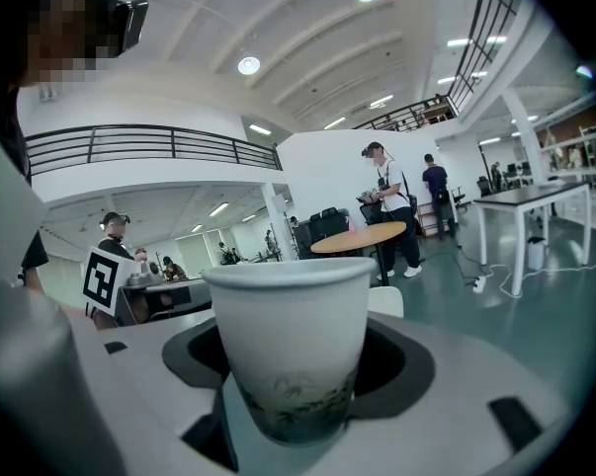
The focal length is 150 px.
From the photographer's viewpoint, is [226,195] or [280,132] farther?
[280,132]

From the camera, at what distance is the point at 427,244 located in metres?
2.187

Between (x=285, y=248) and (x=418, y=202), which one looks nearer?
(x=418, y=202)

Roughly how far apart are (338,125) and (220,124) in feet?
19.960

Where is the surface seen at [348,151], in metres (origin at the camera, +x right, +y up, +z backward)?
(1.172, 1.993, -3.090)

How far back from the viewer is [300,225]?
343.5 centimetres

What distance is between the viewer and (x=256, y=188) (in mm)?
4210

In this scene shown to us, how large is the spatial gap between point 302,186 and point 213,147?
2.372m

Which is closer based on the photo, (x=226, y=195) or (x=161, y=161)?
(x=161, y=161)

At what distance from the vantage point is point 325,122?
6.477 metres

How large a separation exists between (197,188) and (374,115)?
26.428ft

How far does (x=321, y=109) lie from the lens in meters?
5.558

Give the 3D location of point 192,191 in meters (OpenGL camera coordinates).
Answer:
(-2.375, 1.070, -2.849)

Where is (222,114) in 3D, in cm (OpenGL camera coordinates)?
(-194.9, 329.4, -300.5)

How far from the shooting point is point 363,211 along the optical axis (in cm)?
263.7

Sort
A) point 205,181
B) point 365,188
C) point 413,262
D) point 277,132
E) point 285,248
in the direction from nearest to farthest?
point 413,262
point 205,181
point 365,188
point 285,248
point 277,132

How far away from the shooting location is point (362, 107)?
5.263m

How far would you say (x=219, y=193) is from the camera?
3.622 meters

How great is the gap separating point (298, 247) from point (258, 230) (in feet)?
14.267

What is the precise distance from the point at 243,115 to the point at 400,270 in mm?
5564

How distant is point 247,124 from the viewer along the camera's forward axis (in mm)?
4658

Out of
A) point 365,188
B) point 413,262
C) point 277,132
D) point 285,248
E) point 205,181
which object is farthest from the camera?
point 277,132

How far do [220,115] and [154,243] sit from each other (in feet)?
18.685
